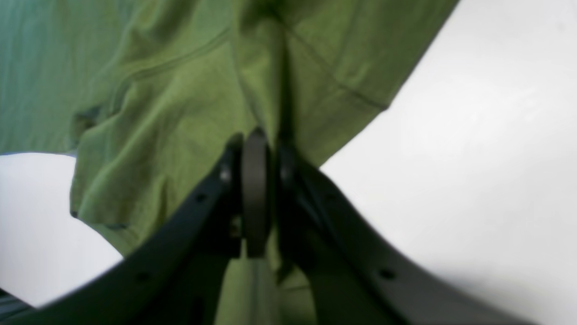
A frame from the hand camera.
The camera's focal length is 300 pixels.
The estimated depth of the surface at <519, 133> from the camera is 4.0in.
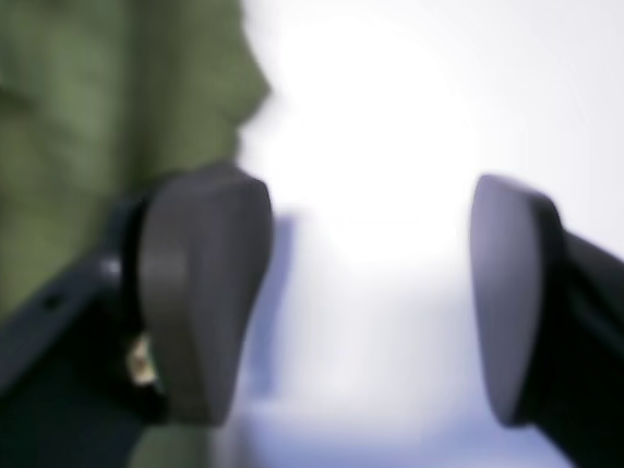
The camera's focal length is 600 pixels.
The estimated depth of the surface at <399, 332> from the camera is 5.6in.
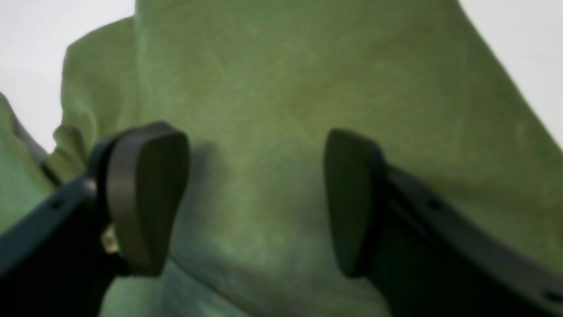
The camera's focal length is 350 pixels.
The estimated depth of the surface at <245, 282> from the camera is 5.2in.
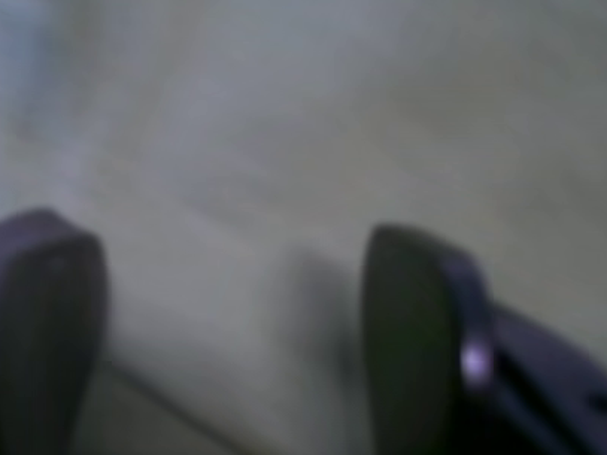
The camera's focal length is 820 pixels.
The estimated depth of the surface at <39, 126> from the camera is 5.3in.
